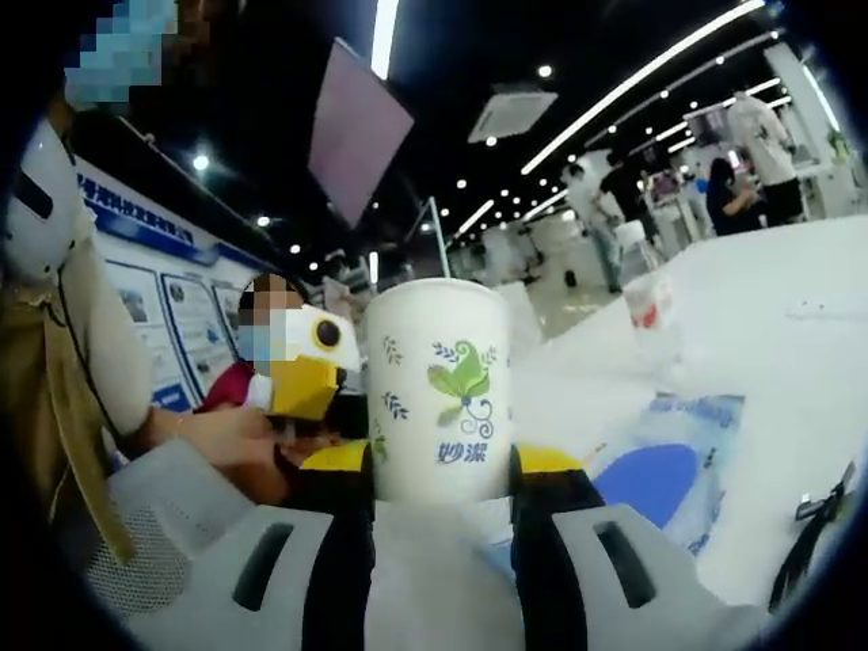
need width of the white paper cup seen at (437, 389)
Answer: approximately 2.0 inches
So how far away from us is the white paper cup seen at (437, 389) in this picture?
Answer: approximately 3.5 inches
Who is nearer to the camera, the packet seen at (667, 460) or the bottle seen at (651, 305)?
Answer: the packet
